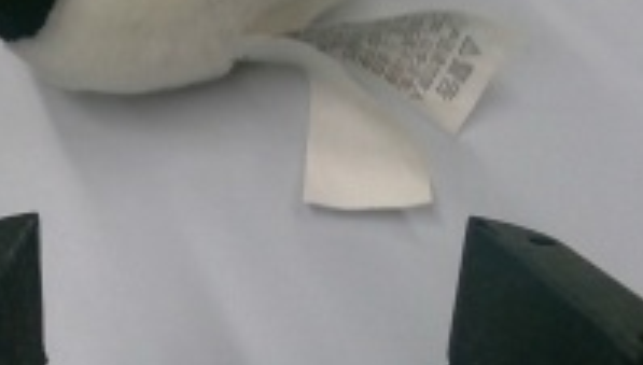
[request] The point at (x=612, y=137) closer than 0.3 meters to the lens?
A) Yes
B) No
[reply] A)
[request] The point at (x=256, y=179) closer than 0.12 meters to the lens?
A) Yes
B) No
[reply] B)
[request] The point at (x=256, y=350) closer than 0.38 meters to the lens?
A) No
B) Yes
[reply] B)
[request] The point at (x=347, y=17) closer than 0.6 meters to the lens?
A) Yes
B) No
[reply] A)
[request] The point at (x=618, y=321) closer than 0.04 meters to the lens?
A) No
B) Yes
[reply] A)
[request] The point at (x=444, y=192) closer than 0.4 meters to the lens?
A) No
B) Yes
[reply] B)
